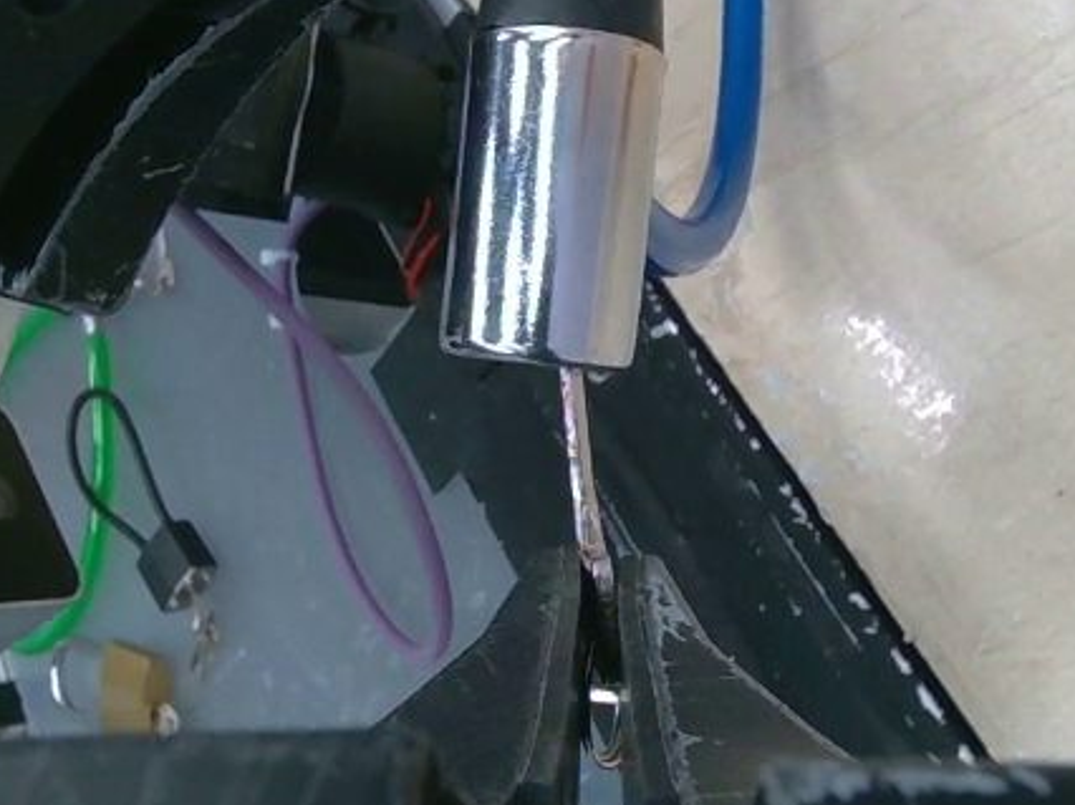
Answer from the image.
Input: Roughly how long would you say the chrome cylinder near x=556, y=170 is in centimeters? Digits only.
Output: 3.8
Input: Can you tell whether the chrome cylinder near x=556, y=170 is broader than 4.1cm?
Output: No
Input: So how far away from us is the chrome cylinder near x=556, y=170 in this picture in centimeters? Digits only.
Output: 12.6
